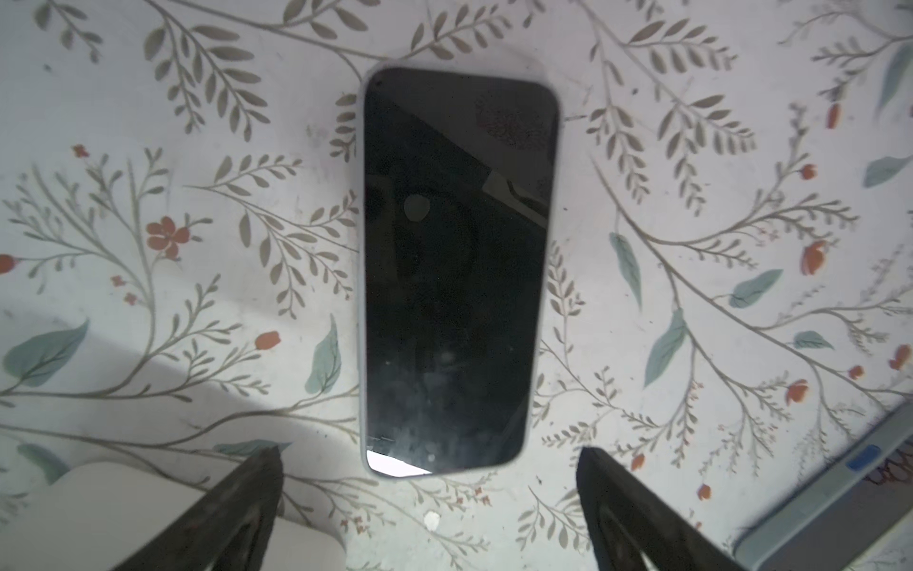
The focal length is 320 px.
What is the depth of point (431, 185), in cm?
10.8
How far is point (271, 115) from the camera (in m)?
0.106
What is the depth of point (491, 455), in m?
0.138
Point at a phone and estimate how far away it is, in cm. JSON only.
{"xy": [458, 137], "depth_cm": 10.6}
